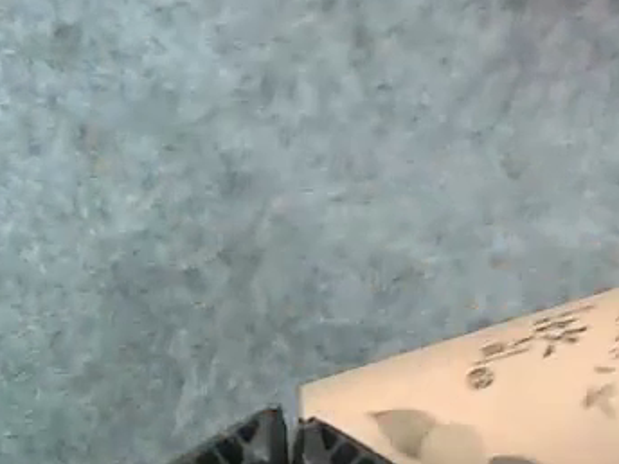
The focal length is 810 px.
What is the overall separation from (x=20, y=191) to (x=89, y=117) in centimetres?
2.6

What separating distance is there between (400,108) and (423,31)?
0.023 meters

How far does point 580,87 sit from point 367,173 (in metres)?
0.066

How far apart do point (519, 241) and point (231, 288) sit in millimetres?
81

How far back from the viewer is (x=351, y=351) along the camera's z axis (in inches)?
8.74

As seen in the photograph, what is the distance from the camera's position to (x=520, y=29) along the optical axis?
9.34 inches

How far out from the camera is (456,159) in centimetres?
23.0

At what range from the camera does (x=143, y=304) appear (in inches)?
8.46

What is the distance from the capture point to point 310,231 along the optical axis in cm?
22.5

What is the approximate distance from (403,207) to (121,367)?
88mm

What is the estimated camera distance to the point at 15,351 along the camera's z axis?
20.8 centimetres

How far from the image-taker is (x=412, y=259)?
0.742 ft

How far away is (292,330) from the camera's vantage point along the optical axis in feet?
0.725

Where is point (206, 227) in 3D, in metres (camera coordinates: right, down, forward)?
(-0.028, -0.001, 0.221)

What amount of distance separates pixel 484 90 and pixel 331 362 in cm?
8.8

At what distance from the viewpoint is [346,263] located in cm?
22.5

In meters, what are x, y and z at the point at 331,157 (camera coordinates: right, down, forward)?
(0.006, -0.020, 0.227)

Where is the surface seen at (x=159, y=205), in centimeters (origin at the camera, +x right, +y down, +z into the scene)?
(-4.0, -0.7, 22.0)
